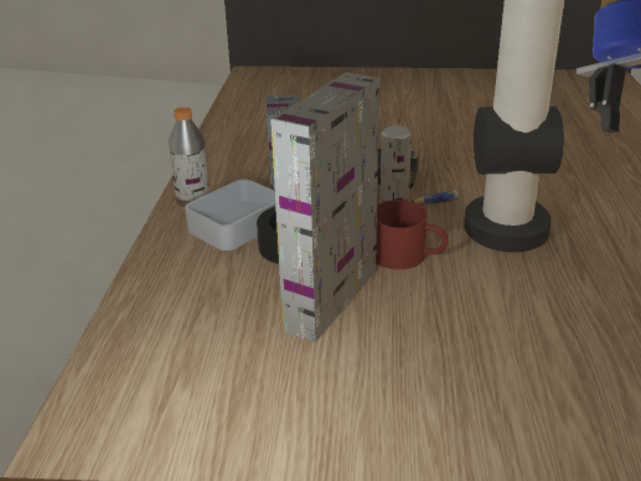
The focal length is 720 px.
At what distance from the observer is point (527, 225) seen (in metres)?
1.156

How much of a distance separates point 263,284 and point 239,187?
261 millimetres

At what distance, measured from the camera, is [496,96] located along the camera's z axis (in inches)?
42.31

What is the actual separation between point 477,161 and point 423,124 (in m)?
0.478

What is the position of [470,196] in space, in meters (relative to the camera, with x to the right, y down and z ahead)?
(0.277, -0.081, 1.312)

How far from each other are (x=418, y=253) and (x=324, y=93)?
0.334 meters

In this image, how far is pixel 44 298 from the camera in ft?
8.408

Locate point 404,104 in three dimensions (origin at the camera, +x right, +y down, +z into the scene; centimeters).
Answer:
(20.3, -32.7, 170.3)

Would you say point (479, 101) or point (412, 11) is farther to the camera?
point (412, 11)

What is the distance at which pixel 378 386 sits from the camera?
2.975 feet

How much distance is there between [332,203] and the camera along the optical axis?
0.917 m

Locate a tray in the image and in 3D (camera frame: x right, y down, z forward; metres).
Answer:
(228, 211), at (-0.163, -0.052, 1.279)

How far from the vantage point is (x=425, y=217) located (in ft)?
3.624

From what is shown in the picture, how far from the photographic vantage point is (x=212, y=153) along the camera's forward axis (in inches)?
58.77

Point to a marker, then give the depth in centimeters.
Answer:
[437, 197], 128.3 centimeters

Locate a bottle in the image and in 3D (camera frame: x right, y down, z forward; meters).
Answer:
(187, 159), at (-0.230, -0.141, 1.247)

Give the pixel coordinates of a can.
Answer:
(396,163)

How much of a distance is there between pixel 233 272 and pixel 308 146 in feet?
1.180

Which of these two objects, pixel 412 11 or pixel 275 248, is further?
pixel 412 11

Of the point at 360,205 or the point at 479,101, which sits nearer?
the point at 360,205

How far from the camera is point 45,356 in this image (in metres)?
2.305
